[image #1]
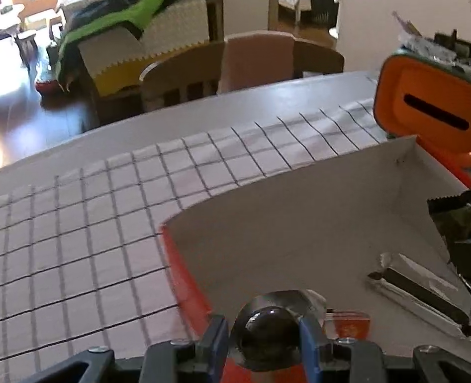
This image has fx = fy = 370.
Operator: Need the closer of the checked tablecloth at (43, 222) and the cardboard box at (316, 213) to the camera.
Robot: the cardboard box
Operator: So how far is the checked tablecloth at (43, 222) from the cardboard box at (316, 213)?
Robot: about 335 millimetres
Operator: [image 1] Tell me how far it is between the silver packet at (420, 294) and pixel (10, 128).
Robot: about 2602 millimetres
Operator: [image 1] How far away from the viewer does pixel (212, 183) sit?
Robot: about 472 millimetres
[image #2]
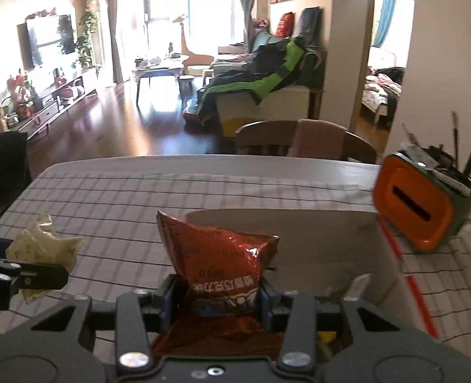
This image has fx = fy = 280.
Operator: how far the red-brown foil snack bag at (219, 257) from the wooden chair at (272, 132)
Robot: about 773 millimetres
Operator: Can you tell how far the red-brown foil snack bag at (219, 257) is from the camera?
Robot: about 114 millimetres
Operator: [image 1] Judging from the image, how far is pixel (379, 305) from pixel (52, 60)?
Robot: about 2830 millimetres
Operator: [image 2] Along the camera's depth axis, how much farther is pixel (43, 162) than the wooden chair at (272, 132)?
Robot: about 1403 millimetres
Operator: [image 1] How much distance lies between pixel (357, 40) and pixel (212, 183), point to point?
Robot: about 952 millimetres
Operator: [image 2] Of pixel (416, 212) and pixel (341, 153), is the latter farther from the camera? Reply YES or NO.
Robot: YES
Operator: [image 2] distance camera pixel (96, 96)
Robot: about 3905 millimetres
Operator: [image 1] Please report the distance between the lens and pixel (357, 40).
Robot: about 1148 millimetres
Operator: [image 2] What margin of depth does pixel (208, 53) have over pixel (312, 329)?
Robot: about 4228 millimetres
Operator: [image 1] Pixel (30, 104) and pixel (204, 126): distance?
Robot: about 2431 millimetres
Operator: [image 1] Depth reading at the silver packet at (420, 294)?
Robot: about 316 millimetres
